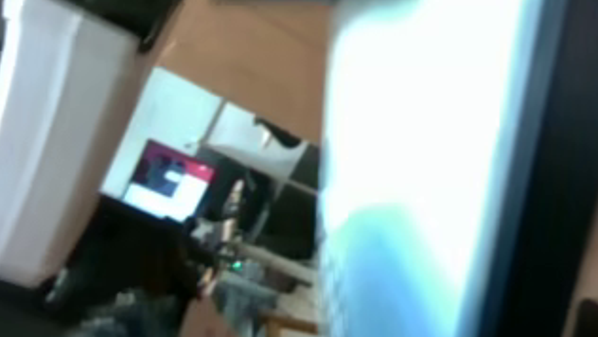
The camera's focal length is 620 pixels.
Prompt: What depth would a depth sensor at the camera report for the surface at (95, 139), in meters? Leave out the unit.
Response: 0.29

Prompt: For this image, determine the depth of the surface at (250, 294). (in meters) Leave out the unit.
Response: 2.79

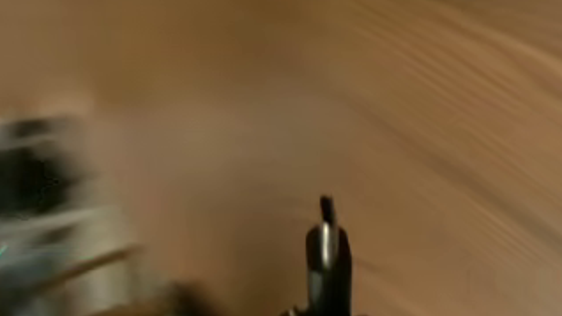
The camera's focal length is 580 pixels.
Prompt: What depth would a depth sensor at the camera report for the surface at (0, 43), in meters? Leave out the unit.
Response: 0.81

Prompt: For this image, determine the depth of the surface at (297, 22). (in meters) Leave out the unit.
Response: 0.40

